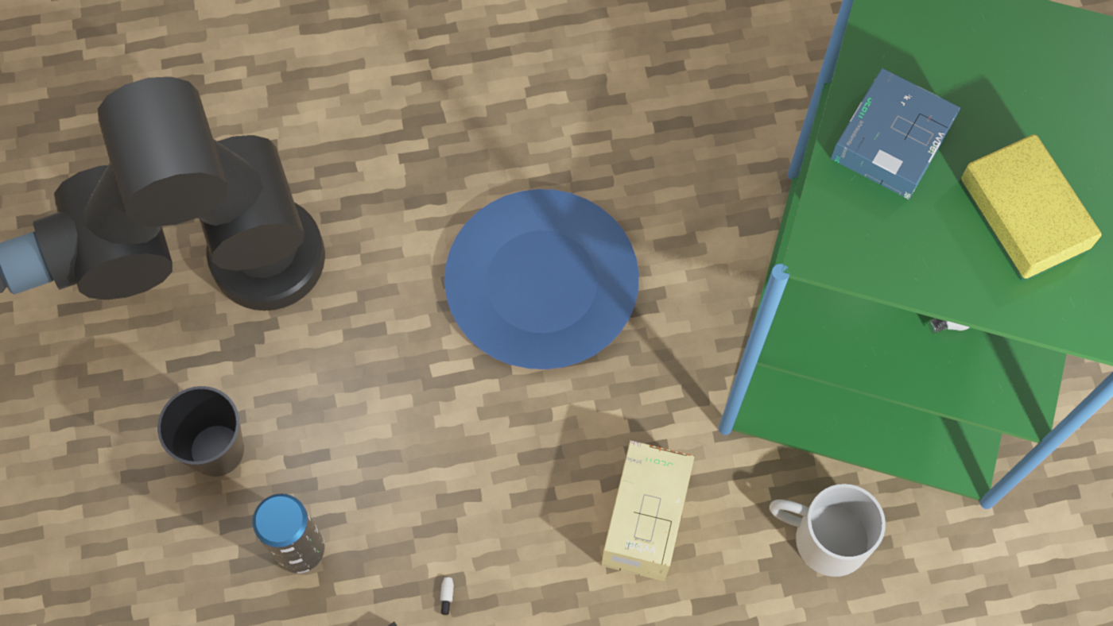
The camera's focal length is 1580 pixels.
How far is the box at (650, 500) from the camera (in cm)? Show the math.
Real span ≈ 13.0 cm
Opposite edges: (633, 573), (663, 448)
Span in pixels = √((663 - 633)² + (573 - 448)²) = 129 px
Distance from the camera = focal length × real span / span in pixels = 1580 × 13.0 / 129 = 159.2 cm
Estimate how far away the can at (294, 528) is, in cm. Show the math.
Real span ≈ 5.0 cm
Opposite edges: (266, 548), (311, 518)
Span in pixels = √((311 - 266)² + (548 - 518)²) = 54 px
Distance from the camera = focal length × real span / span in pixels = 1580 × 5.0 / 54 = 146.3 cm
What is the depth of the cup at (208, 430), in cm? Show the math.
Real span ≈ 9.1 cm
Opposite edges: (164, 407), (243, 449)
Span in pixels = √((243 - 164)² + (449 - 407)²) = 89 px
Distance from the camera = focal length × real span / span in pixels = 1580 × 9.1 / 89 = 161.6 cm
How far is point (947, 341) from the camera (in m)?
1.495
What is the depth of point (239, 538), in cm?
165.5
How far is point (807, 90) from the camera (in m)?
1.845
